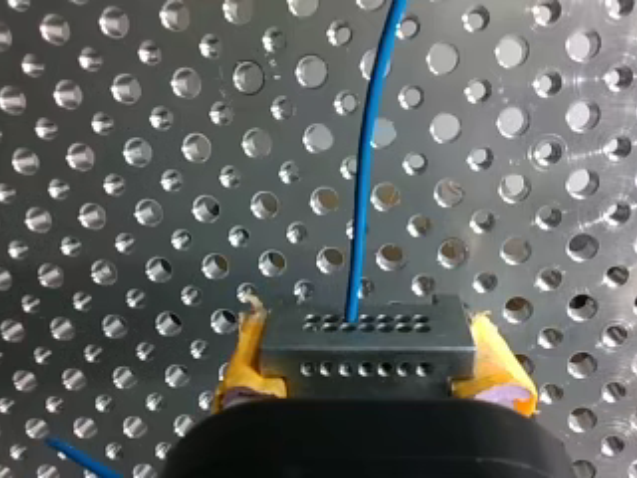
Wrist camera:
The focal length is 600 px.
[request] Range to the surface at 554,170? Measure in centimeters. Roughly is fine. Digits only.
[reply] 18
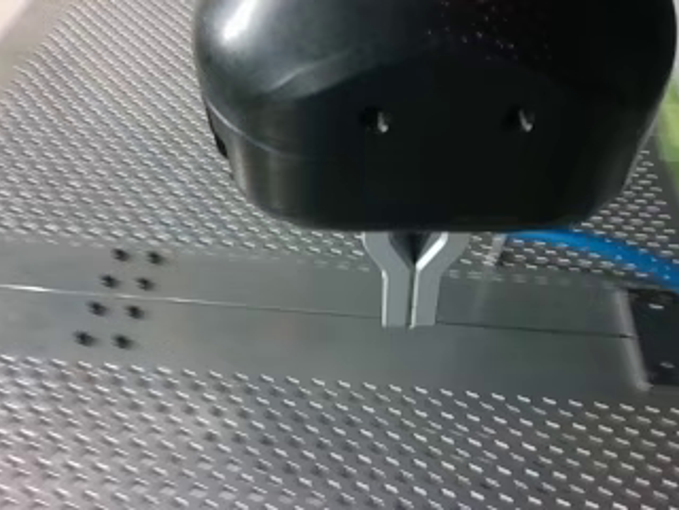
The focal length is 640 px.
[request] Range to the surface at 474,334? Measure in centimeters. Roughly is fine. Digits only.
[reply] 53
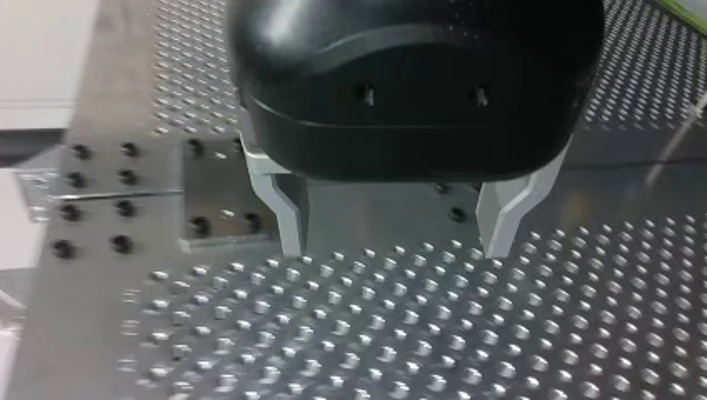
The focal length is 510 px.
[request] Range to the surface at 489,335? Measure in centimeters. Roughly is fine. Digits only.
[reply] 28
